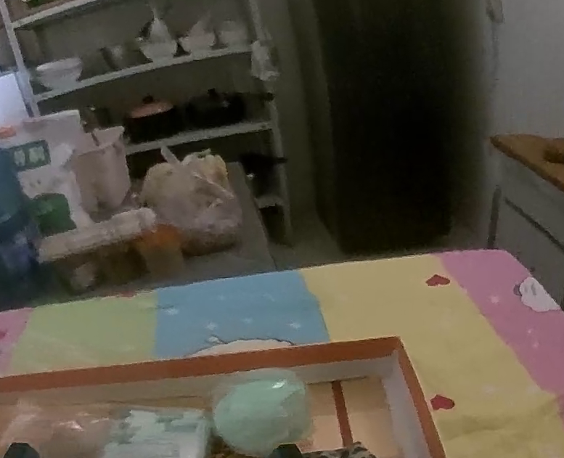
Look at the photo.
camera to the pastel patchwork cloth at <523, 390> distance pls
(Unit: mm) 251
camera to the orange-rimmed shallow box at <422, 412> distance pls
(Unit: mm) 216
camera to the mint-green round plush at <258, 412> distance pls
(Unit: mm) 197
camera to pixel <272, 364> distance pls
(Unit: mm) 258
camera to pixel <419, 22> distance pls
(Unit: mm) 1591
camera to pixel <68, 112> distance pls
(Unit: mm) 1161
